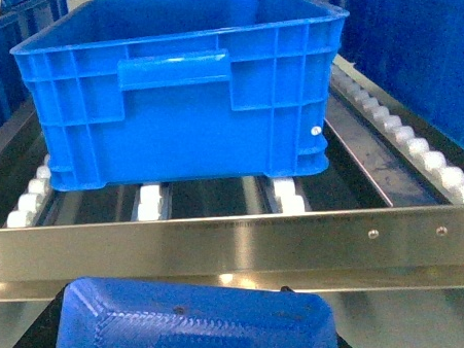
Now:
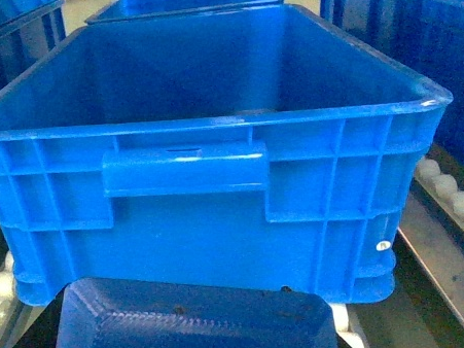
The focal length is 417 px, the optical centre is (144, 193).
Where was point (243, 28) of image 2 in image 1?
out of view
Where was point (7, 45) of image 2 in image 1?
[24, 20]
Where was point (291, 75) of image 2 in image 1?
hidden
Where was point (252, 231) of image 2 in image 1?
[223, 119]
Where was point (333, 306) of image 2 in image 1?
[284, 181]
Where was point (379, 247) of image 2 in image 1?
[313, 132]
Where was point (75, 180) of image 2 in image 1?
[98, 83]
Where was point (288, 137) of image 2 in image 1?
[242, 43]
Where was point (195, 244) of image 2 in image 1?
[183, 132]
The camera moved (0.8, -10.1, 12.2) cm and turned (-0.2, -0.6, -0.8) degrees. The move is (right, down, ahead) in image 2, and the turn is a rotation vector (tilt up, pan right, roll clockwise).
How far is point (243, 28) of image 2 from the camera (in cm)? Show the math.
Same point in image 1: out of view, so can't triangulate
Depth ≈ 61.3 cm
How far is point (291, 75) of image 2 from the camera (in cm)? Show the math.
Same point in image 1: hidden, so can't triangulate
Depth ≈ 57.5 cm
